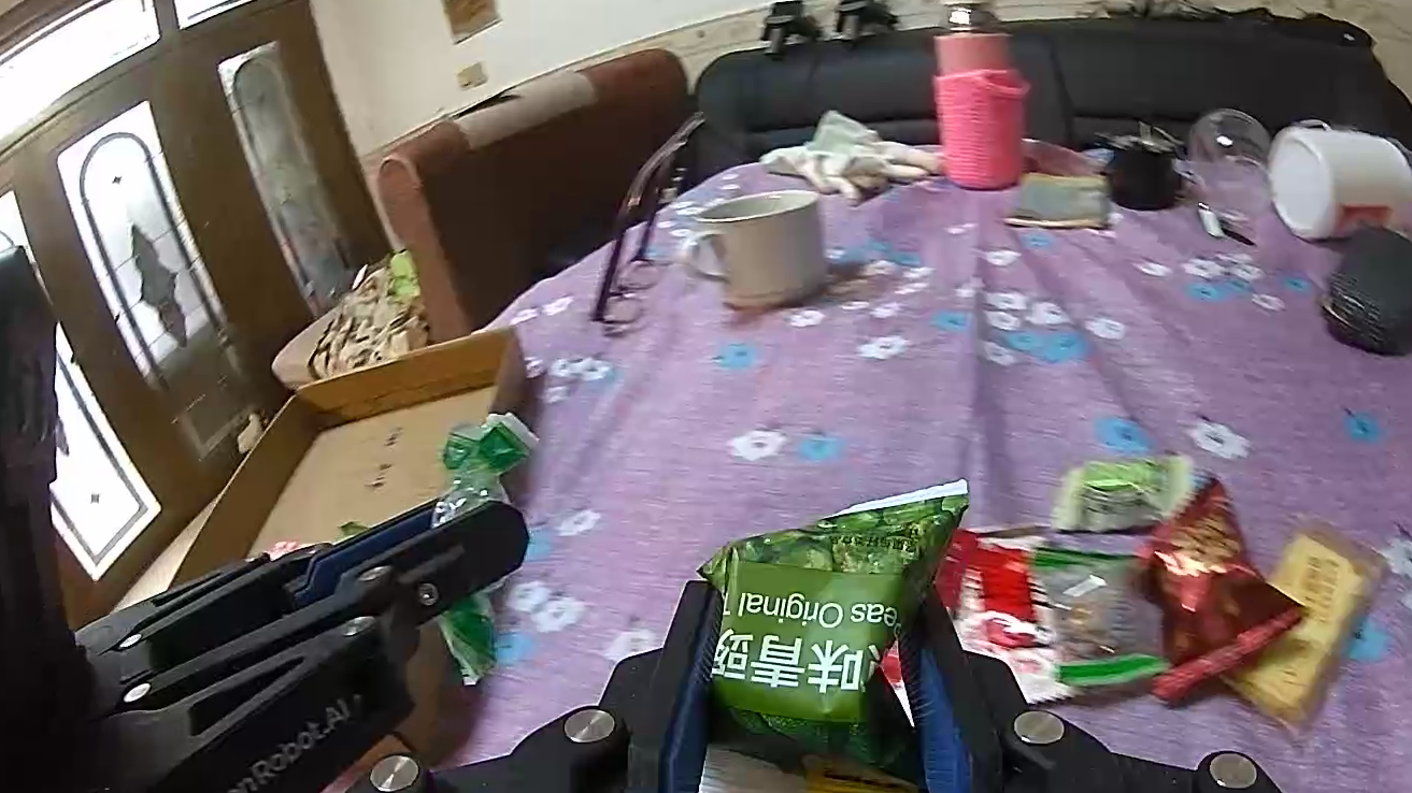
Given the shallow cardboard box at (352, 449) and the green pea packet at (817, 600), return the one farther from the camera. The shallow cardboard box sits farther back.
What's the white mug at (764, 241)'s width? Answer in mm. Somewhere near 92 mm.
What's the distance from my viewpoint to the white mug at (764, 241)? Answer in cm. The depth is 40.2 cm.
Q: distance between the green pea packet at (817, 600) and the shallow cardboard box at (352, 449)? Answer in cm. Around 42.6 cm.
